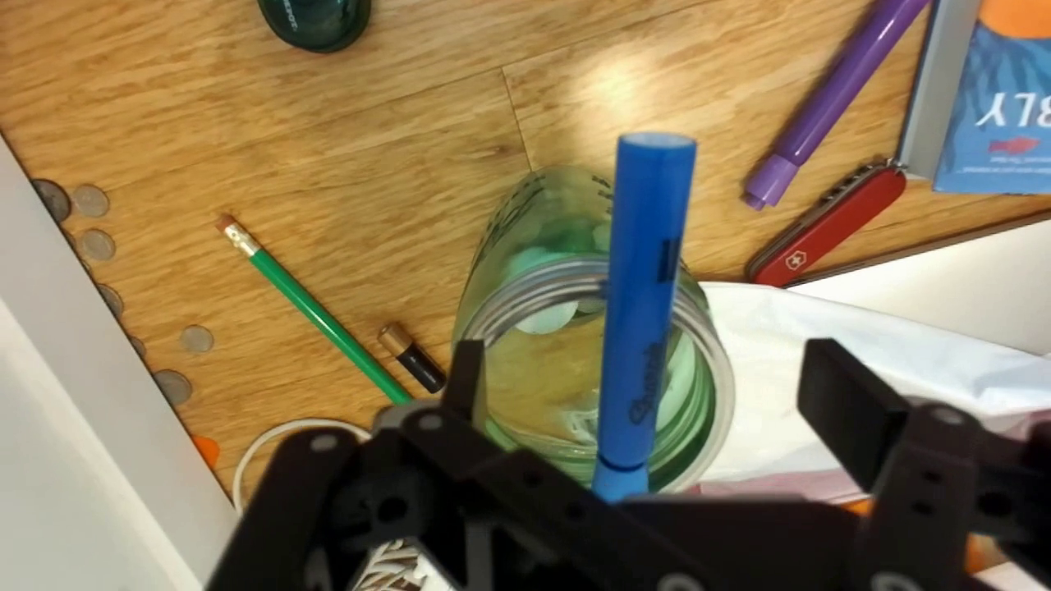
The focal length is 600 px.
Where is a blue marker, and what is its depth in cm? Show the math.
Pixel: (644, 311)
Edges: (606, 314), (670, 319)
Size in pixels = √((670 - 606)² + (319 - 314)²) = 64 px
True size ≈ 1.6 cm
Distance from the camera = focal length · true size / size in pixels = 600 · 1.6 / 64 = 15.0 cm
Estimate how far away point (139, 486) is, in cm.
35.1
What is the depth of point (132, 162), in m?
0.321
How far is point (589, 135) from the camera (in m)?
0.312
